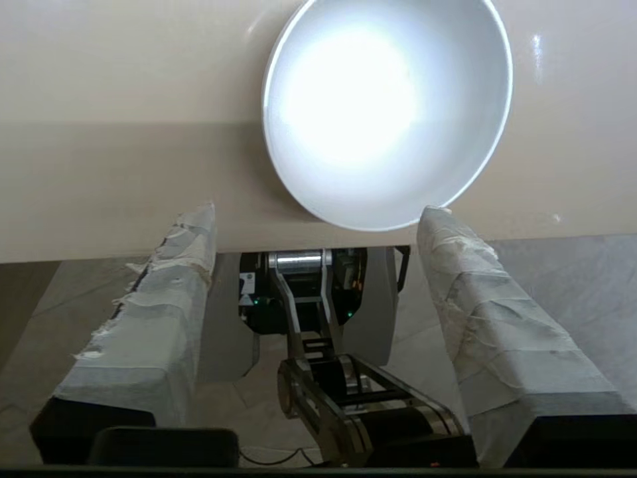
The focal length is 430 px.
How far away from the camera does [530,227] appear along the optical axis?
1.104 feet

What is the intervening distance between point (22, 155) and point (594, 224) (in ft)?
1.31

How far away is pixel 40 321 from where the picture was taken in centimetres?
118.7

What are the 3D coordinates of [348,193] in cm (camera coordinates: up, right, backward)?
(2.3, 1.4, -22.5)

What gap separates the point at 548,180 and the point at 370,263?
805 millimetres

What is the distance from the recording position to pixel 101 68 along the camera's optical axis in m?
0.21

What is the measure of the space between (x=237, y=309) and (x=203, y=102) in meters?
0.87

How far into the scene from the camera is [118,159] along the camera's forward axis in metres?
0.23

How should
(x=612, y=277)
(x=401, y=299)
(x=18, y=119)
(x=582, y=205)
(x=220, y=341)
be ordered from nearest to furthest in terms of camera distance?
(x=18, y=119)
(x=582, y=205)
(x=220, y=341)
(x=401, y=299)
(x=612, y=277)

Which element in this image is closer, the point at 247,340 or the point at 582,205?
the point at 582,205

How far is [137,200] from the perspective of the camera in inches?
9.43

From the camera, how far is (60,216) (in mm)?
229

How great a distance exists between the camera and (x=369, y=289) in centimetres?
114.9

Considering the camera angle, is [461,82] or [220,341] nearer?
[461,82]

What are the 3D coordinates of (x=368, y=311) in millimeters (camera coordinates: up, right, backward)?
(-195, 130, -1172)

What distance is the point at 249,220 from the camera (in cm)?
26.5

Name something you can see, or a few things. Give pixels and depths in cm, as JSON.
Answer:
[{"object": "dish", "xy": [388, 112], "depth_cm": 24.0}]

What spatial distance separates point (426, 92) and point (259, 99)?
3.54 inches
